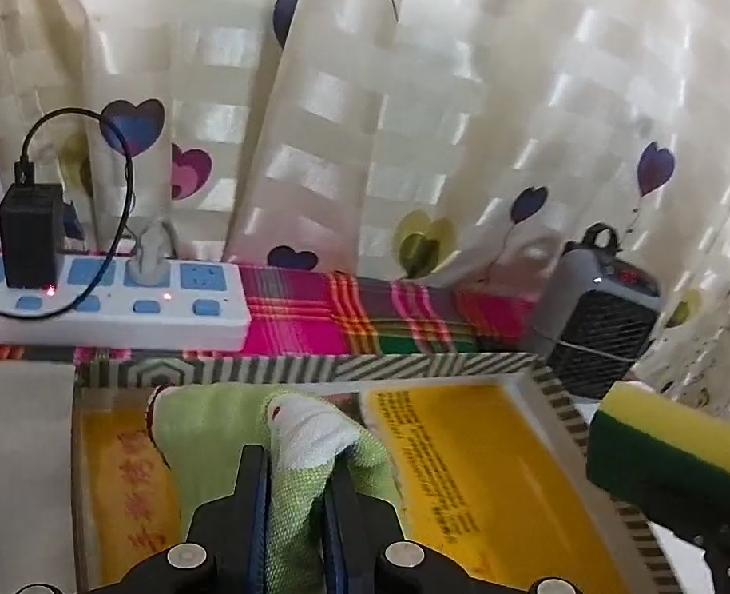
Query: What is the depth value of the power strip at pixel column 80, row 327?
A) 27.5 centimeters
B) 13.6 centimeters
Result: A)
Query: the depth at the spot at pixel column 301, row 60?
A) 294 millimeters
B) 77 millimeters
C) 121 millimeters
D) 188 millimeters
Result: A)
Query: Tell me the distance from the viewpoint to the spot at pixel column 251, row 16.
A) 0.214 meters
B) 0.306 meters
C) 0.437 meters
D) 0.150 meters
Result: B)
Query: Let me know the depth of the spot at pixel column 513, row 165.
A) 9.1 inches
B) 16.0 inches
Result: B)
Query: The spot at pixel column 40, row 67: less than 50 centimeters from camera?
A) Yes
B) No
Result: A)
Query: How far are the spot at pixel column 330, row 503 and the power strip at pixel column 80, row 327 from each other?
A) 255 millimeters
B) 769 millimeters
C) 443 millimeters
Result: A)
